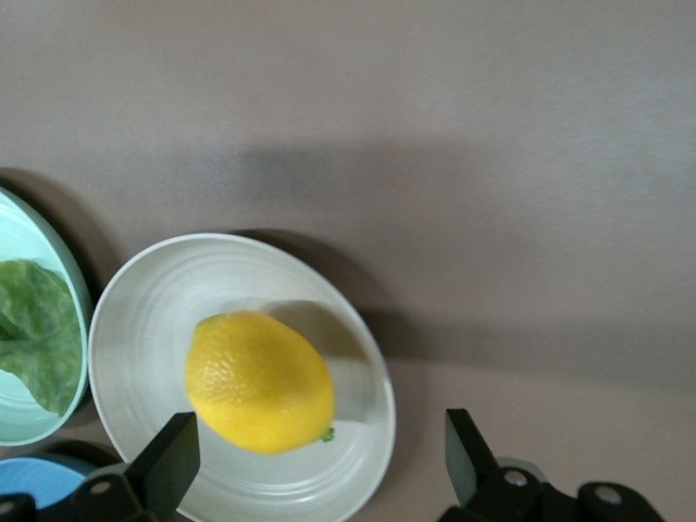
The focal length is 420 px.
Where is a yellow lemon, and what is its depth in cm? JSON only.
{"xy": [258, 380], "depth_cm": 19.4}
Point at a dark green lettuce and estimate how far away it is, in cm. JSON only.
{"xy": [37, 327], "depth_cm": 30.4}
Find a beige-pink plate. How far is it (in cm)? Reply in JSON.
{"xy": [140, 327], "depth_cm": 26.5}
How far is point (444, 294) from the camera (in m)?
0.23
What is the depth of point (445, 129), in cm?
20.6
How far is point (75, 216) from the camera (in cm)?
27.4
